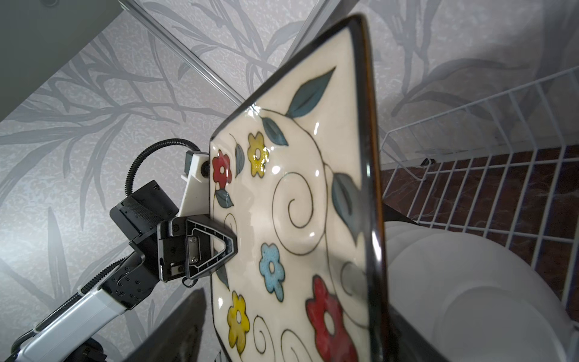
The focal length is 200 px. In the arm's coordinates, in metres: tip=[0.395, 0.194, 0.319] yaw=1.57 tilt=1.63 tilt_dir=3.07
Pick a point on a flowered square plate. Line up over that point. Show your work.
Flowered square plate: pixel (300, 303)
Spot straight below the gripper: (324, 328)
Error right in the picture ~ -0.011 m
Error up in the picture ~ 0.018 m
Picture right, in the arm's axes = (cos(yaw), sin(yaw)) = (cos(1.57), sin(1.57)) = (0.001, 1.000)
Picture up, in the arm's axes = (-sin(yaw), cos(yaw)) = (-1.000, 0.001)
Move = error right * picture right + error up * picture up = -0.011 * (0.001, 1.000) + 0.018 * (-1.000, 0.001) = (-0.018, -0.011) m
Goal = tip + move = (0.395, 0.194) + (-0.018, -0.011) = (0.377, 0.183) m
Length of the move = sqrt((-0.018)**2 + (-0.011)**2) = 0.021 m
Already lined up (within 0.02 m)? 0.021 >= 0.02, so no
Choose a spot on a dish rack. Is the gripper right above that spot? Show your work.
Dish rack: pixel (493, 185)
Spot straight below the gripper: (324, 328)
Error right in the picture ~ 0.200 m
Error up in the picture ~ 0.243 m
Picture right, in the arm's axes = (cos(yaw), sin(yaw)) = (cos(1.57), sin(1.57)) = (0.001, 1.000)
Picture up, in the arm's axes = (-sin(yaw), cos(yaw)) = (-1.000, 0.001)
Move = error right * picture right + error up * picture up = 0.200 * (0.001, 1.000) + 0.243 * (-1.000, 0.001) = (-0.243, 0.200) m
Goal = tip + move = (0.395, 0.194) + (-0.243, 0.200) = (0.152, 0.394) m
Length of the move = sqrt((-0.243)**2 + 0.200**2) = 0.315 m
Lined up (within 0.02 m)? 0.315 >= 0.02, so no
